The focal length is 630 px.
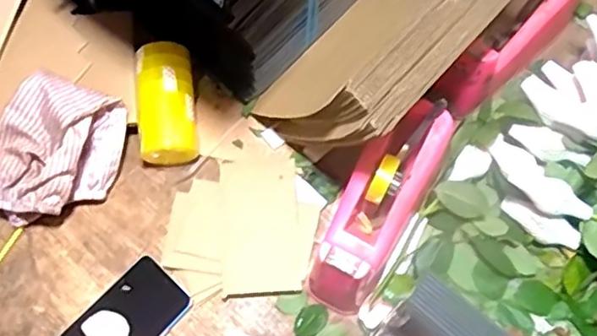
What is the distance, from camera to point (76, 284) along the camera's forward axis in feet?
2.131

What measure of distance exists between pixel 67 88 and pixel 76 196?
0.369 feet

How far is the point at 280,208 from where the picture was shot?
0.658 metres

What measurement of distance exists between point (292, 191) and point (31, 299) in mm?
289

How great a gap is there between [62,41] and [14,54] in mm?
52

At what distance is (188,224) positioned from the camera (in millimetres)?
656

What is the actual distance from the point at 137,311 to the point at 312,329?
175 millimetres

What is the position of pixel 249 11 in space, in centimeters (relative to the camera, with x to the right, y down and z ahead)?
(-4.3, -13.8, 55.5)

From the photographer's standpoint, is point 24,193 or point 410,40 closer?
point 410,40

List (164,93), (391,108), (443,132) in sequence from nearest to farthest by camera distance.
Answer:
1. (391,108)
2. (443,132)
3. (164,93)

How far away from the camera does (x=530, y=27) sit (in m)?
0.652

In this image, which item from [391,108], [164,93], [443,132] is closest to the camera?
[391,108]

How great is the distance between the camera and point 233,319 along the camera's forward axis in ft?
2.077

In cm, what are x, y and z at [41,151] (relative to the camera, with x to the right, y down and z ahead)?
(-25.7, -1.6, 63.1)

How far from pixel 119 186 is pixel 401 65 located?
1.110ft

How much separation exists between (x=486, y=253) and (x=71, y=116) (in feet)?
1.415

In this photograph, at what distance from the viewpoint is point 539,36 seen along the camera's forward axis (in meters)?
0.666

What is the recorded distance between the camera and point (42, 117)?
2.053ft

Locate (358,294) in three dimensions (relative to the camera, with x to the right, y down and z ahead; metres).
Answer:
(0.057, 0.119, 0.595)

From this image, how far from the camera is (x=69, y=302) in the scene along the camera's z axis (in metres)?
0.639

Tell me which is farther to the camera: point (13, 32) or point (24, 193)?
point (13, 32)

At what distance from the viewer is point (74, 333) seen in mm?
623

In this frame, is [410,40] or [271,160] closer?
[410,40]
